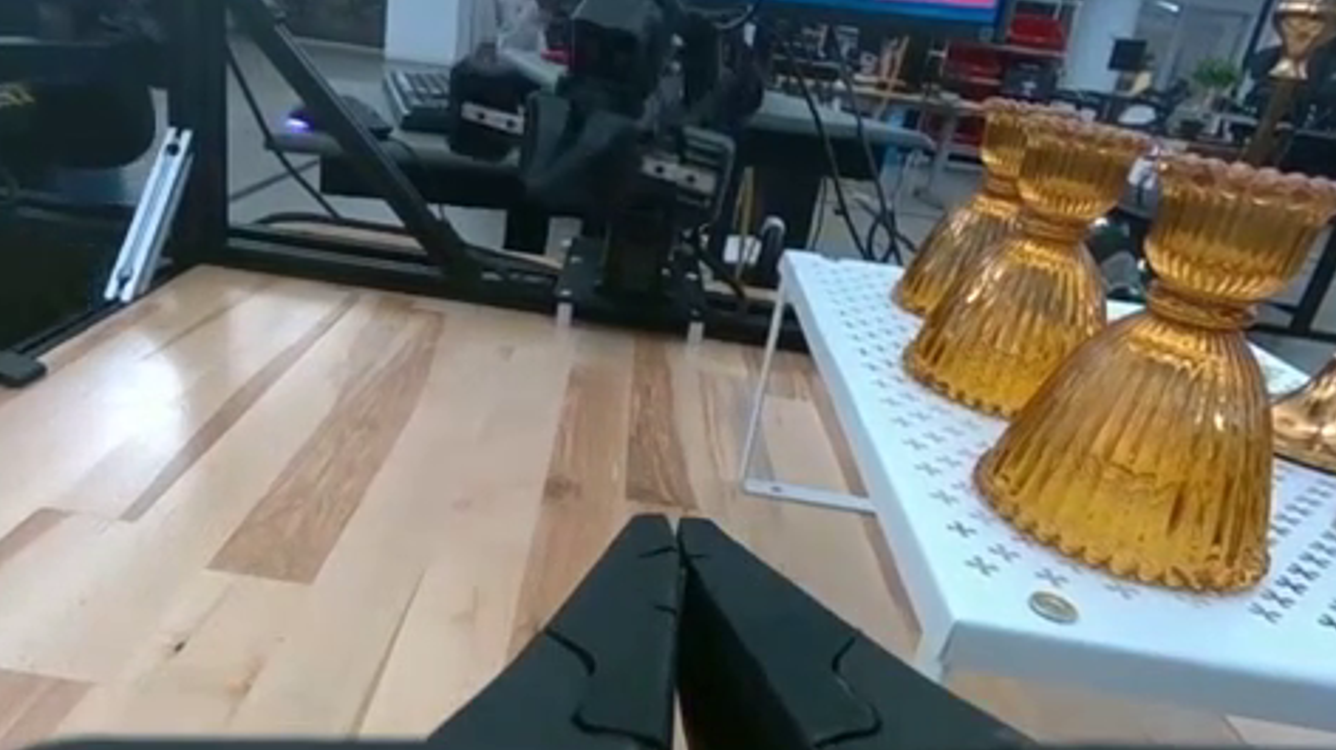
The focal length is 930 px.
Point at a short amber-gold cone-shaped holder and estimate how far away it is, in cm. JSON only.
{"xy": [1125, 474], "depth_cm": 21.3}
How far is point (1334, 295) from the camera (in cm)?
446.5
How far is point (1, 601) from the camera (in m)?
0.352
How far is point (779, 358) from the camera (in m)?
0.732
